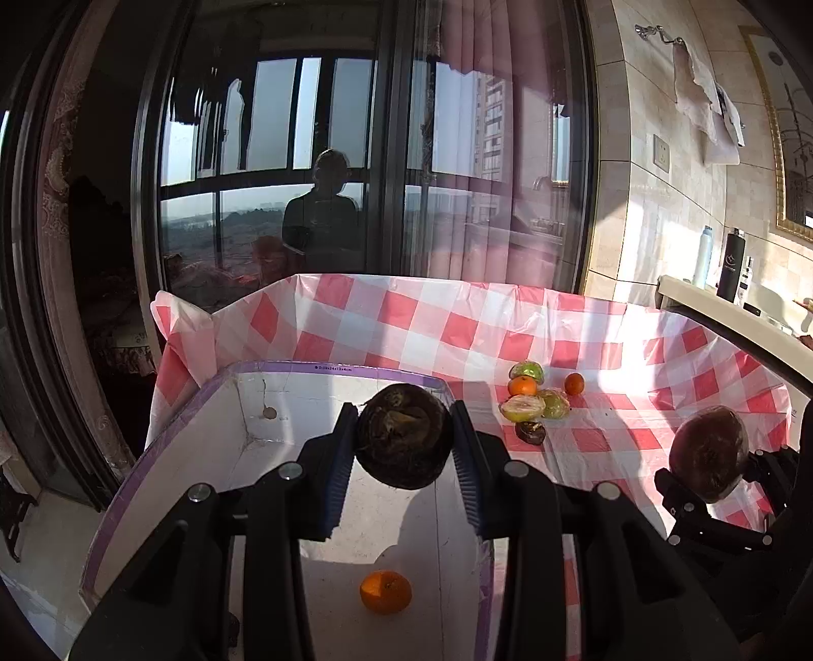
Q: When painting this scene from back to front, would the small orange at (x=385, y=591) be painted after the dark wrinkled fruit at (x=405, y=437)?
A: no
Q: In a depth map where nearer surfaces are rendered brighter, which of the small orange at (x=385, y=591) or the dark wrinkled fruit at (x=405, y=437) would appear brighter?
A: the dark wrinkled fruit
